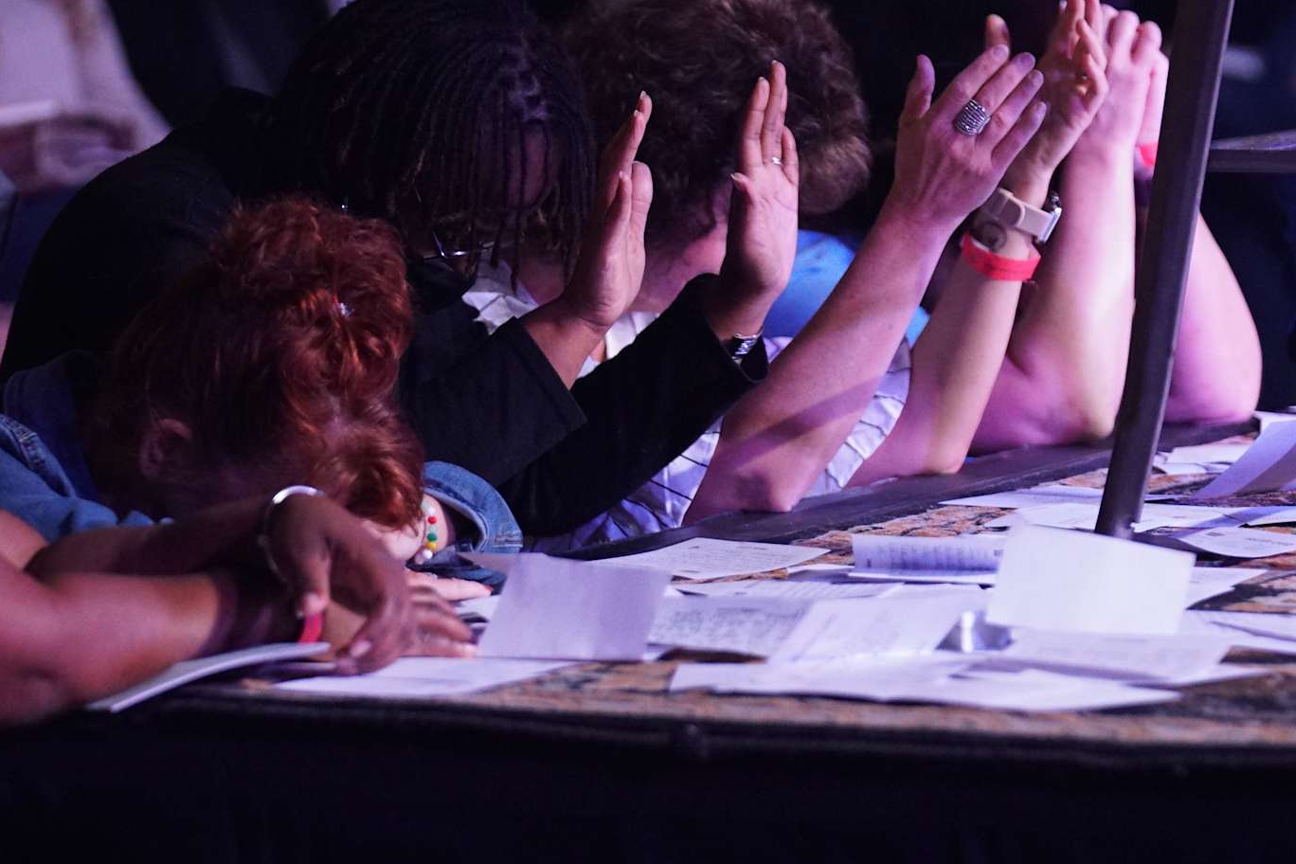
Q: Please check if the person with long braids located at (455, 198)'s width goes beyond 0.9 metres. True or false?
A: false
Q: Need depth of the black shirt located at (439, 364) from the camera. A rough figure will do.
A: 2.7 metres
